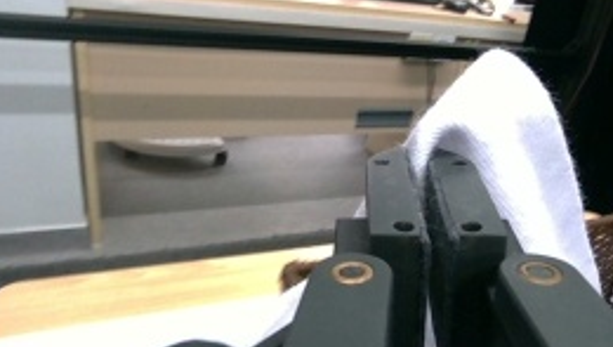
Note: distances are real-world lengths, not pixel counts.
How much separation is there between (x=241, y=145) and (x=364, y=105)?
31.29 inches

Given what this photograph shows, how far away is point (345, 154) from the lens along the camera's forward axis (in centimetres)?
232.7

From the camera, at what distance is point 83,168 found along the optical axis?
1.470 meters

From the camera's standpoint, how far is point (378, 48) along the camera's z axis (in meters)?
1.337

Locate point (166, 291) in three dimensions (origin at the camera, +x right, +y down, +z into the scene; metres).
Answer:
(-0.133, 0.113, 0.512)

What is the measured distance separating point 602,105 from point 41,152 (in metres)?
1.606

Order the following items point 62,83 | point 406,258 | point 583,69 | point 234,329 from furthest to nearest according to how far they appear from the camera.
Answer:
point 583,69 > point 62,83 > point 234,329 > point 406,258

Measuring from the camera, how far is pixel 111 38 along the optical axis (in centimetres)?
105.2

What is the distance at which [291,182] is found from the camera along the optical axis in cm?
204.7

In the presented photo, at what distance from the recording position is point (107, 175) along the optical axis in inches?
76.35

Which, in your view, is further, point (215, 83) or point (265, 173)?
point (265, 173)

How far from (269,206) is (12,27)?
104.1 cm

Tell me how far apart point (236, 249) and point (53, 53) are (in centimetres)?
73.3

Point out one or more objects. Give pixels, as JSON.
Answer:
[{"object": "white sock", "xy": [510, 152]}]

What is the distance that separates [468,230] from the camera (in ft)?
0.264

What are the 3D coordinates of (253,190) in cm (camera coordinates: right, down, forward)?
(-19.4, 6.1, 196.6)

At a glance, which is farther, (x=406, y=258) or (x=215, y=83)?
(x=215, y=83)

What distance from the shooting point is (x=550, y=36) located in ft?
4.814
